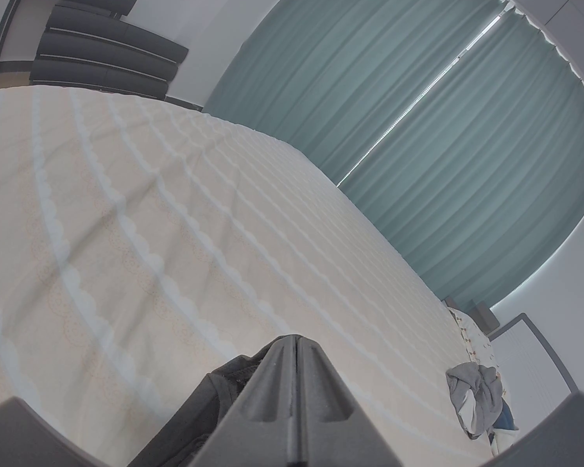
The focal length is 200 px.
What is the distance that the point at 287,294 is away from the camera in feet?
0.92

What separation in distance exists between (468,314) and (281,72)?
8.662ft

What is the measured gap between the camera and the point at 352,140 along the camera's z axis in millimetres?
1462

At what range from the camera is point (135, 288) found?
5.93 inches

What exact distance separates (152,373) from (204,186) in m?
0.28

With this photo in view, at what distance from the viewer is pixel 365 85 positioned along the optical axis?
131.1 centimetres

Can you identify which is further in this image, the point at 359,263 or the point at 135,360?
the point at 359,263

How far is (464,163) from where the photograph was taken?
1.17 m

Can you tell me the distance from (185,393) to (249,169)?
47.3 cm

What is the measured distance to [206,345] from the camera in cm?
16.2

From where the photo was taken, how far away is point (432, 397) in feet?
1.02

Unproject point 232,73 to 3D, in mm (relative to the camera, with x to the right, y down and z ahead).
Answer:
(-617, -1651, 1727)

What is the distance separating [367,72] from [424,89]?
455 mm

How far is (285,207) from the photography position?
1.555 ft

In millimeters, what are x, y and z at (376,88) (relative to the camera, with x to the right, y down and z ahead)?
(643, -1120, 1286)

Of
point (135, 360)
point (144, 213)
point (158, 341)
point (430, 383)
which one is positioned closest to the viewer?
point (135, 360)

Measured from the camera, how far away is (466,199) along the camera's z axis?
1220 millimetres

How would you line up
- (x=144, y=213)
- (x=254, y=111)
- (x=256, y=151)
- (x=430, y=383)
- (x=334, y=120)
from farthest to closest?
(x=254, y=111), (x=334, y=120), (x=256, y=151), (x=430, y=383), (x=144, y=213)

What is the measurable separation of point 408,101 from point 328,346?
5.604ft

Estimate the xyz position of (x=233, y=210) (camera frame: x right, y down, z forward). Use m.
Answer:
(-0.098, -0.040, 0.333)

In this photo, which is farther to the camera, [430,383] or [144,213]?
[430,383]

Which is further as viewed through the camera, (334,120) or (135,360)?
(334,120)

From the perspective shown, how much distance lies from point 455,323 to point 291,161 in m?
1.30
